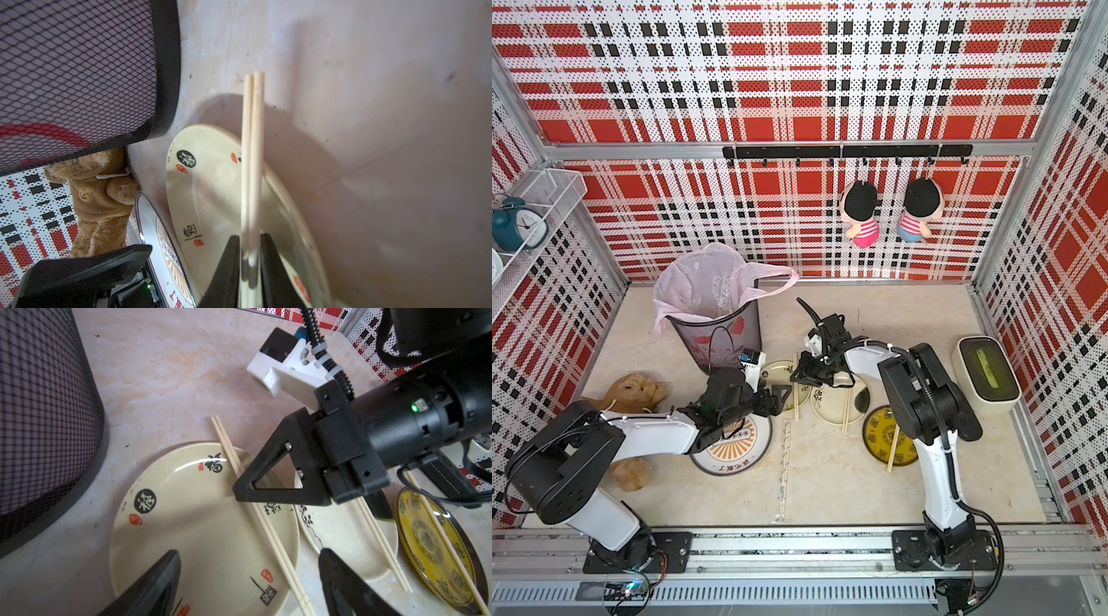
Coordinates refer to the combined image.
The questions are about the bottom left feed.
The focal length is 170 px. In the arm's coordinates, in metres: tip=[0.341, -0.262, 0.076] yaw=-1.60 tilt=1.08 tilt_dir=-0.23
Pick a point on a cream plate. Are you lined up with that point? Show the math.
Cream plate: pixel (186, 520)
Spot straight below the gripper: (223, 565)
Error right in the picture: about -0.035 m
Error up in the picture: about 0.030 m
Picture right, in the arm's axes = (cos(yaw), sin(yaw)) = (cos(-1.60), sin(-1.60)) = (-0.029, -1.000)
Picture up, in the arm's axes = (-sin(yaw), cos(yaw)) = (1.000, -0.029)
Move = error right * picture right + error up * picture up = -0.035 * (-0.029, -1.000) + 0.030 * (1.000, -0.029) = (0.031, 0.034) m
Goal = tip + move = (0.341, -0.262) + (0.031, 0.034) = (0.372, -0.228) m
Distance to move = sqrt(0.031^2 + 0.034^2) = 0.046 m
Lined up (within 0.02 m)? 0.046 >= 0.02, so no
